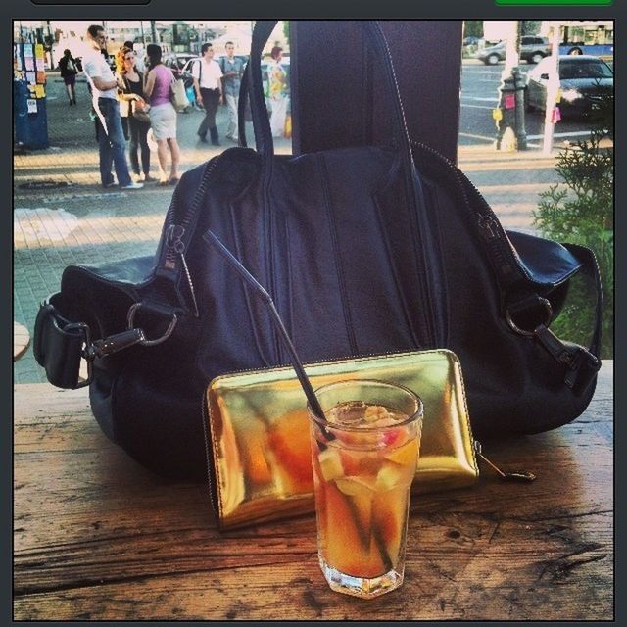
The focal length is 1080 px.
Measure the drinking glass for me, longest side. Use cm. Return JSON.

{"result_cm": 13}

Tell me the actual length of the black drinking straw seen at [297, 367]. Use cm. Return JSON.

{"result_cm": 25}

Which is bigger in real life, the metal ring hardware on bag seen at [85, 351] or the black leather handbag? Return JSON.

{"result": "black leather handbag"}

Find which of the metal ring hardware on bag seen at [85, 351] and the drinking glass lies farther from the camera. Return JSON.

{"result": "metal ring hardware on bag"}

